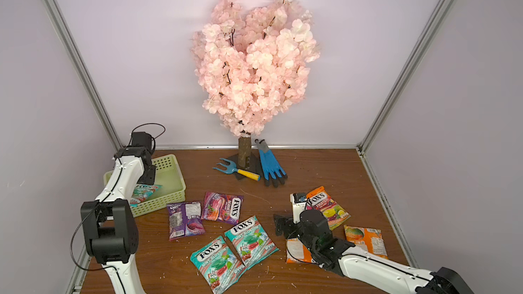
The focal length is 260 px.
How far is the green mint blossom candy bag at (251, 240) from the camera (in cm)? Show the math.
Physical size ≈ 14.5 cm
Endpoints: (241, 222), (261, 258)
Apparent size = √((261 − 241)² + (258 − 222)²) = 41 px
Depth = focal length × physical size / apparent size = 260 × 14.5 / 41 = 92.0 cm
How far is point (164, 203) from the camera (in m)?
1.001
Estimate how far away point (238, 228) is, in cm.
94.1
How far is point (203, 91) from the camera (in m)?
0.762
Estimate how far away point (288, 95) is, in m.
0.792
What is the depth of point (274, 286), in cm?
83.6
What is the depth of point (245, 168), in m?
1.133
